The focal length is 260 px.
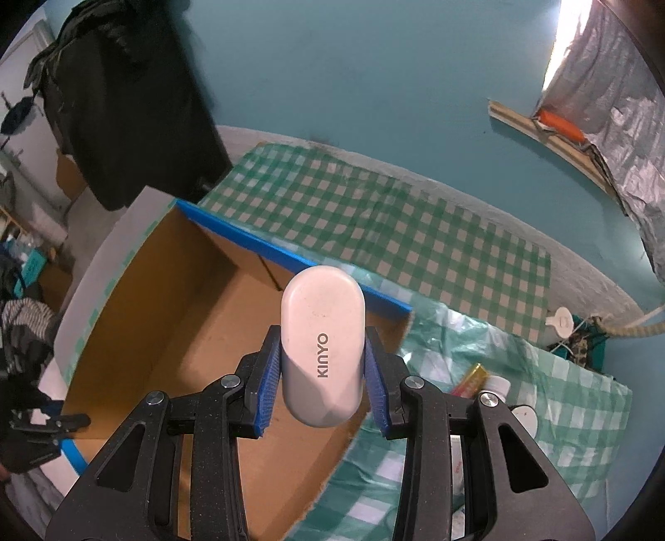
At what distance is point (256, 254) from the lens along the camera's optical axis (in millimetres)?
204

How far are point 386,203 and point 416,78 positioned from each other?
1.196 ft

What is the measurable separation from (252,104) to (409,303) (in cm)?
86.8

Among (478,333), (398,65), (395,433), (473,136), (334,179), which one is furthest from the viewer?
(334,179)

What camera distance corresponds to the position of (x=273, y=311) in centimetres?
26.7

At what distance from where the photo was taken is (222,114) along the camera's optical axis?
86.4cm

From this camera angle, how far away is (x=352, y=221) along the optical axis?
2.329 feet

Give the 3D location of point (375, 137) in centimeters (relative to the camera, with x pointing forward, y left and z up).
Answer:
(67.2, -15.6, 38.7)

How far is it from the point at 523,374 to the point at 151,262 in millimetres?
412

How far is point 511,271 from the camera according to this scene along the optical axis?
1.963 ft

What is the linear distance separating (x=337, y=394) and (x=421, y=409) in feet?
0.14

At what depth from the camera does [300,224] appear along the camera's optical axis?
0.73 meters

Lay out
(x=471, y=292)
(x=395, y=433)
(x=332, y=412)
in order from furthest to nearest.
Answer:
1. (x=471, y=292)
2. (x=332, y=412)
3. (x=395, y=433)

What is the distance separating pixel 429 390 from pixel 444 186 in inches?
29.53

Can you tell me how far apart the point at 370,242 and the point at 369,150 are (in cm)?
30.9

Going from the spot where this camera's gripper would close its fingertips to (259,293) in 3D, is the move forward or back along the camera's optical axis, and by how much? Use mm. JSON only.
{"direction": "forward", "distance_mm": 149}

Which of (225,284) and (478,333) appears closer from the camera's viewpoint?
(478,333)

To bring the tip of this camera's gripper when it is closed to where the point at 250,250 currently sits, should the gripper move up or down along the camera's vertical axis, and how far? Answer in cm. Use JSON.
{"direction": "up", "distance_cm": 5.2}

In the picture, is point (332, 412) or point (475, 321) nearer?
point (332, 412)

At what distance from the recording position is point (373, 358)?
92mm

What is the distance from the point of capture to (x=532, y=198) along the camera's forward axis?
0.51m

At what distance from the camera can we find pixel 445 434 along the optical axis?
0.05 m

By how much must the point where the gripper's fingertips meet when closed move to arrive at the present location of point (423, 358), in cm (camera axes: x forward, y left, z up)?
(10.4, -10.1, -5.3)

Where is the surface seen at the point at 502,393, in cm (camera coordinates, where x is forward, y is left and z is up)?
(18.1, -17.5, -12.0)

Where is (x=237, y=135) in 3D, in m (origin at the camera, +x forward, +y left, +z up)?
(0.945, 0.363, 0.573)

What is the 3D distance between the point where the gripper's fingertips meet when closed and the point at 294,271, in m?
0.07

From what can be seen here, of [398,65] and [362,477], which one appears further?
[398,65]
